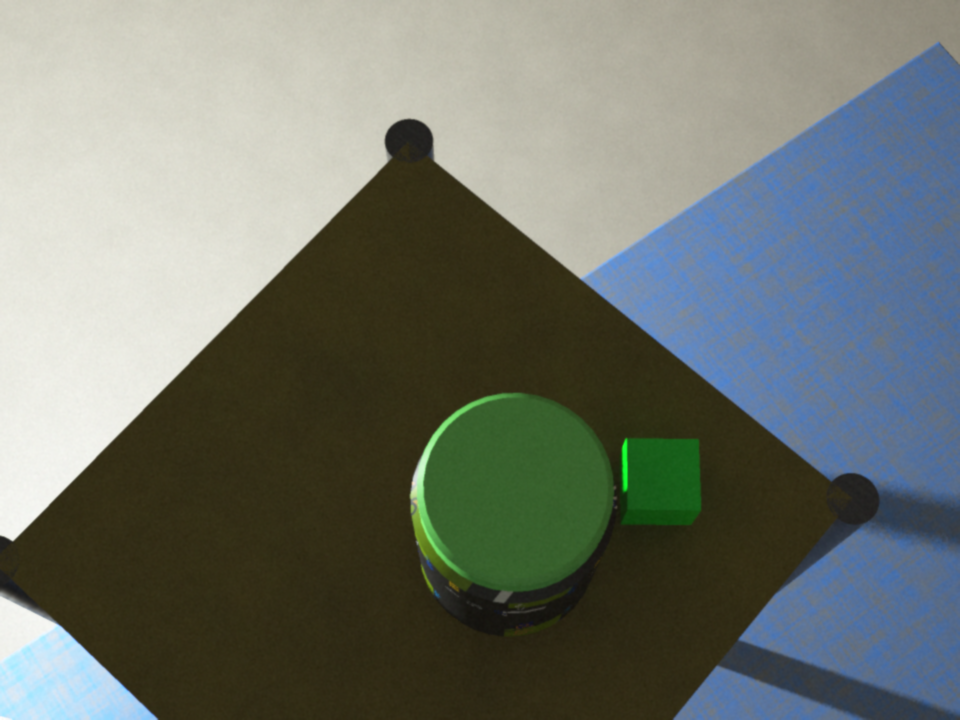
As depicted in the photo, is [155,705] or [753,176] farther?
[753,176]

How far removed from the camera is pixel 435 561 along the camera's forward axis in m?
0.458

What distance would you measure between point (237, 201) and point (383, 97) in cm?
22.2

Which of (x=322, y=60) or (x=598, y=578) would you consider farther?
(x=322, y=60)

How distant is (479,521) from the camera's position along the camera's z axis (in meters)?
0.443

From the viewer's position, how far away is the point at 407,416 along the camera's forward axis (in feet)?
1.848

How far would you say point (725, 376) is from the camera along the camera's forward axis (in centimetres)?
101.7

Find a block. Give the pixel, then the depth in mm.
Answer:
[659,481], 528 mm

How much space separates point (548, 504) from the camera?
44.4 cm

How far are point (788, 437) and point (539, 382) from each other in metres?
0.478

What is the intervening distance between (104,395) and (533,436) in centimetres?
130.0

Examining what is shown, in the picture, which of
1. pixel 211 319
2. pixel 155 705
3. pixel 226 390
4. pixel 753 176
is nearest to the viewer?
pixel 155 705

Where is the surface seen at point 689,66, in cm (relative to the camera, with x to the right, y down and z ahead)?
(26.0, -36.4, 180.6)

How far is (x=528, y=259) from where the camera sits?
1.915ft

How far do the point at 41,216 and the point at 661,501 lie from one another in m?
1.368

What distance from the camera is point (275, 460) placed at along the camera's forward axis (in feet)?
1.829

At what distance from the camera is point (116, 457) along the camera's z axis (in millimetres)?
558

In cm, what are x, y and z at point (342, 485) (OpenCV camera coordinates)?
(-5.2, 4.8, 55.5)
